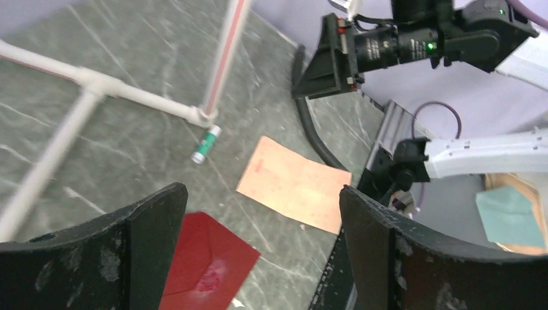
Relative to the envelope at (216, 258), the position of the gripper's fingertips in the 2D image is higher.
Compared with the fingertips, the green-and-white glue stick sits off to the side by 4.6 in to the left.
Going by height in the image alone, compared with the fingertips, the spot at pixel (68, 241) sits lower.
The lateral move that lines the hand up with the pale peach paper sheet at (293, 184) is 1.8 in to the right.
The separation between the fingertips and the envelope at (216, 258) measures 13.6 in.
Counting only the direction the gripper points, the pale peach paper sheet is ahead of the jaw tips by 9.3 in.
